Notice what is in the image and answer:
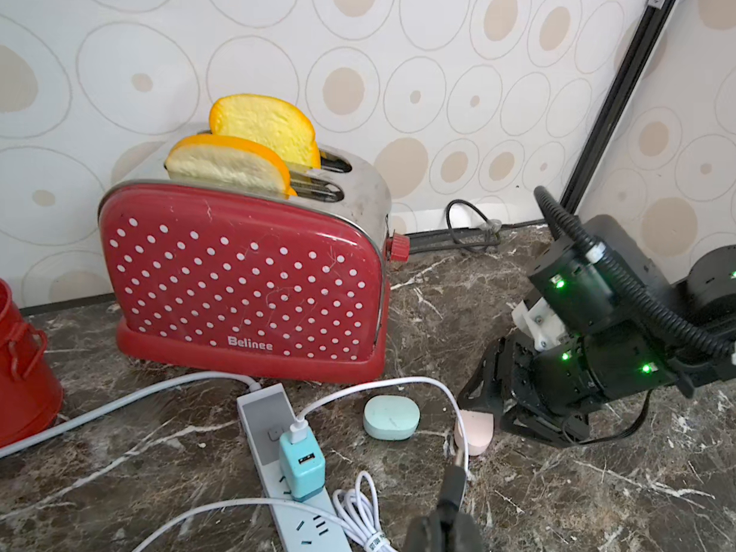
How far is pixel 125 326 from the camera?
1.498 ft

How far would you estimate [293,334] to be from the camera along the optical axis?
0.42m

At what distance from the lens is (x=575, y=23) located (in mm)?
633

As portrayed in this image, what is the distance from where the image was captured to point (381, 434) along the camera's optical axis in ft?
1.35

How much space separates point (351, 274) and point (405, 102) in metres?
0.35

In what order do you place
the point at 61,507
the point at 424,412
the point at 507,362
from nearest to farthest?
1. the point at 507,362
2. the point at 61,507
3. the point at 424,412

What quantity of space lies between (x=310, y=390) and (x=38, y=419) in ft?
0.76

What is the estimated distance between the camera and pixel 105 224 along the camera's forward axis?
38.3 centimetres

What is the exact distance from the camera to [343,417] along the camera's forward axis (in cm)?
44.0

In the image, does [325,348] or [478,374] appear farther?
[325,348]

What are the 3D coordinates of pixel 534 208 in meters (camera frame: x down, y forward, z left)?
(-0.141, 0.862, -0.376)

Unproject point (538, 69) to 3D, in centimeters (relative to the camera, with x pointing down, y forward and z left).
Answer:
(-32.6, 66.2, -29.0)

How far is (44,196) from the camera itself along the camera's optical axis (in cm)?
50.5

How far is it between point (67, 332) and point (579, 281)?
0.52 metres

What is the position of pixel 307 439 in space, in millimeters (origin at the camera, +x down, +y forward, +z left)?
(126, 335, 47)

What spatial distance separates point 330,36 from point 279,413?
417 mm

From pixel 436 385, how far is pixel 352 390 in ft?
0.34

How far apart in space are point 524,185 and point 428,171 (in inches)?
9.80

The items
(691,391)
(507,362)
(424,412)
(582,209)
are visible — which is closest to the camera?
(691,391)

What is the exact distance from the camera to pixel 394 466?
401 millimetres

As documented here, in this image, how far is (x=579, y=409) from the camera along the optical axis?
0.30 metres

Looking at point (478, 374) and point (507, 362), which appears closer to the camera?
point (507, 362)
